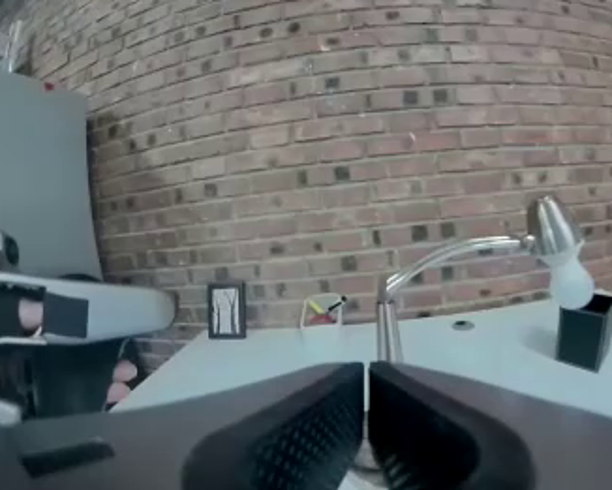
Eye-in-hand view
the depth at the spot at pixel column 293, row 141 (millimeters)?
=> 702 millimeters, roughly.
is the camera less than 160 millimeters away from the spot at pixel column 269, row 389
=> yes
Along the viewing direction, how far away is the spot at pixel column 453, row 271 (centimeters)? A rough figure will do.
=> It's 68 centimeters away.
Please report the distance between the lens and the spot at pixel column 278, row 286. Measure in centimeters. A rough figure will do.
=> The camera is 78 centimeters from the spot at pixel column 278, row 286.
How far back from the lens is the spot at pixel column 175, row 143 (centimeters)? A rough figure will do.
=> Roughly 77 centimeters from the viewpoint.
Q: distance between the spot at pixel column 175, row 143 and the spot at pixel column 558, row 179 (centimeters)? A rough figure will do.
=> About 108 centimeters apart.
